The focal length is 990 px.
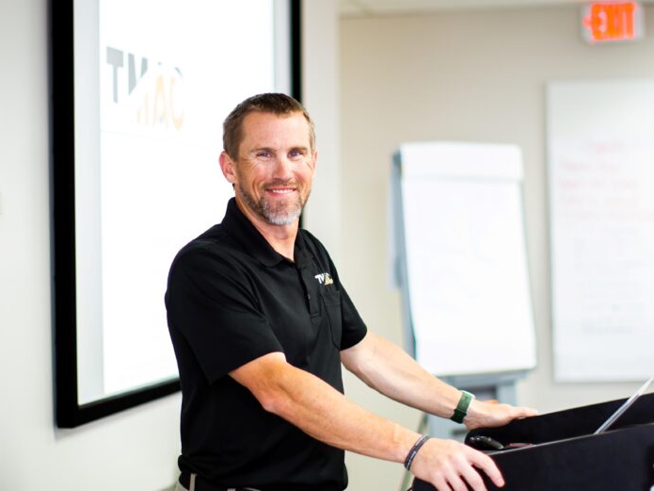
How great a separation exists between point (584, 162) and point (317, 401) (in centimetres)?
374

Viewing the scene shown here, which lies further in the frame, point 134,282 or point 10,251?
point 134,282

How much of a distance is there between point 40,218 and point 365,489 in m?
3.29

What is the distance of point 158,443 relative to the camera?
2.76 metres

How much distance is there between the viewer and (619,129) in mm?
4945

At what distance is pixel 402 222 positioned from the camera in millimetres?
4159

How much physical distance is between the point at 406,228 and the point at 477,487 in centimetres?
290

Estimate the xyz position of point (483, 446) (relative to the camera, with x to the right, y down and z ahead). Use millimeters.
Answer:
(250, 321, 1600)

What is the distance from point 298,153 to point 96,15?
0.78 meters

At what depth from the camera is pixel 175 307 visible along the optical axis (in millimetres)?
1700

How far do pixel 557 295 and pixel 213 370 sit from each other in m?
3.60

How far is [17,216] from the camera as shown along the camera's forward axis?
2065mm

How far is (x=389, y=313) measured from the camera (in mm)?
5060

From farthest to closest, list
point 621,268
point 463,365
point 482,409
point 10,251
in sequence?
point 621,268 > point 463,365 > point 10,251 > point 482,409

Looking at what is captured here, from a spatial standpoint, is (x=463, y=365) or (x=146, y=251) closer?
(x=146, y=251)

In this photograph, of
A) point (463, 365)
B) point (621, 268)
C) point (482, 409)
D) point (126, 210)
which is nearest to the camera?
point (482, 409)

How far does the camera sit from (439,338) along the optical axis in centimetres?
412

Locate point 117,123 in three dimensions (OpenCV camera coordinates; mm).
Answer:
(-525, -304, 2454)

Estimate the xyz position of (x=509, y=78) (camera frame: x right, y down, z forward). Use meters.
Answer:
(0.92, -0.84, 5.01)

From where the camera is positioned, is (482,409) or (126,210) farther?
(126,210)

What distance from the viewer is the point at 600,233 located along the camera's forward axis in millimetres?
4940

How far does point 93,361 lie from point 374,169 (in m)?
2.92

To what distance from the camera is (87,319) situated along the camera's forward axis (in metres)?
2.32
